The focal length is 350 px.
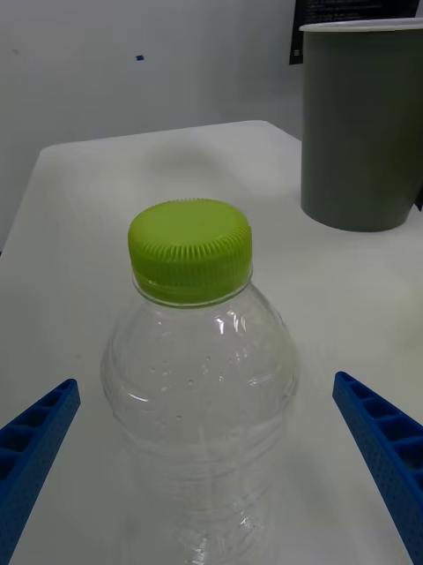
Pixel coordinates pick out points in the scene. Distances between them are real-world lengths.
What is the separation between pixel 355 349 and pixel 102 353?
233mm

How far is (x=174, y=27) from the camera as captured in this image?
4.885ft

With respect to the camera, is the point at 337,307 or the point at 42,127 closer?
the point at 337,307

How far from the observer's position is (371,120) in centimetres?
37.7

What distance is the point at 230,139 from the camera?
2.787ft

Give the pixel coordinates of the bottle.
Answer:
(189, 255)

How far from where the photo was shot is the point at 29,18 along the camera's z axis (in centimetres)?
133.8

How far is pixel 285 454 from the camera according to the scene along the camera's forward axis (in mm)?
244

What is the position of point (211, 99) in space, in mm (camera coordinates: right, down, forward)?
(16, -927, 1715)

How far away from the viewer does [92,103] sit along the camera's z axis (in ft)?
5.147

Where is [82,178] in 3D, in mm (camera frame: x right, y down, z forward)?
(-249, -212, 684)

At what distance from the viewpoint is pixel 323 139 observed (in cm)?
42.7

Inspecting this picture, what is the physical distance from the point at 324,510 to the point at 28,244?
18.37 inches

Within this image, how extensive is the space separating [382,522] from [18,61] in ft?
6.008

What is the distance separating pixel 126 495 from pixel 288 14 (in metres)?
1.990

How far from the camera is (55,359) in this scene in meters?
0.318

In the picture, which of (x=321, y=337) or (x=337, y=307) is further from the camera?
(x=337, y=307)

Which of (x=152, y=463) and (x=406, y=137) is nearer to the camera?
(x=152, y=463)
